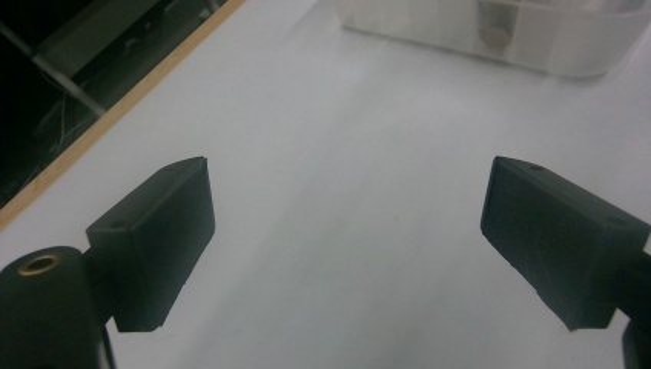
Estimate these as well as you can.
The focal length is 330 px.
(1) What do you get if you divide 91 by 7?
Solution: 13
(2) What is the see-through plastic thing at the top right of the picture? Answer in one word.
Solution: Container
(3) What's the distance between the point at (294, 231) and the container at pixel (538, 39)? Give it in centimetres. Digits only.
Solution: 19.4
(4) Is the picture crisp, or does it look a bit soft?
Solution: A bit soft and grainy
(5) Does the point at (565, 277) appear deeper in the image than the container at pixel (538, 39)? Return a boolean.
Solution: false
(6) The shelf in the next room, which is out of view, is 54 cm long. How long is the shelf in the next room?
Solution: 54 cm
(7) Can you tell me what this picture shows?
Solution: Two dark gripper fingers are held open over a mostly empty white tabletop with a wooden edge, with a translucent plastic container at the top right.
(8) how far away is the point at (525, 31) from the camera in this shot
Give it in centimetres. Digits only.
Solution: 20.5
